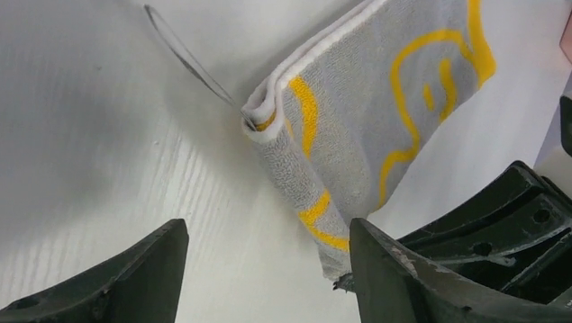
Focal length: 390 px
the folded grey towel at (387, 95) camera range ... 0.269 m
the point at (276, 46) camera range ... 0.192 m
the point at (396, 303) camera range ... 0.092 m
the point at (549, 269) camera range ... 0.206 m
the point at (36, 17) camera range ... 0.117 m
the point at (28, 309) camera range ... 0.064 m
